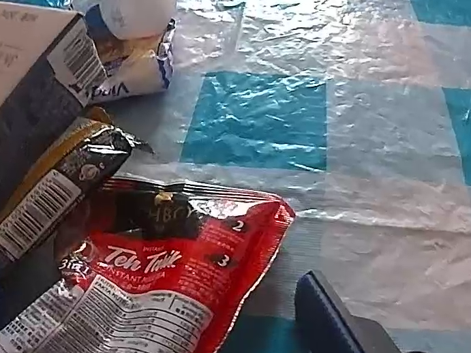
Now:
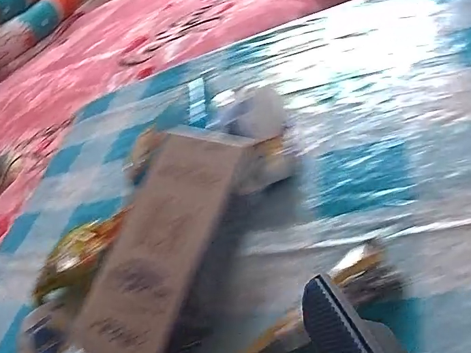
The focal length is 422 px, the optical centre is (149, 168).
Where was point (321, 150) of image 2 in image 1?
[206, 68]
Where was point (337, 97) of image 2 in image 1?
[244, 8]
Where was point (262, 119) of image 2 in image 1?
[135, 10]
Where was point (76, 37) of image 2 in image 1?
out of view
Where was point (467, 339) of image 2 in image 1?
out of view
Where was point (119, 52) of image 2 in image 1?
out of view
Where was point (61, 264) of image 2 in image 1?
out of view
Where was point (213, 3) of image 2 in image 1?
out of view
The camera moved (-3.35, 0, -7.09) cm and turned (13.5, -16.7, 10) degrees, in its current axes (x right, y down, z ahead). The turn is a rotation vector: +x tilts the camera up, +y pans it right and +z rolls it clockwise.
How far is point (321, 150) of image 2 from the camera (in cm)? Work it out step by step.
In image 1: (206, 68)
Lens distortion: too large to triangulate
Depth by eye ≈ 26.2 cm
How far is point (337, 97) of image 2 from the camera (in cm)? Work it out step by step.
In image 1: (244, 8)
Lens distortion: too large to triangulate
Depth by eye ≈ 29.1 cm
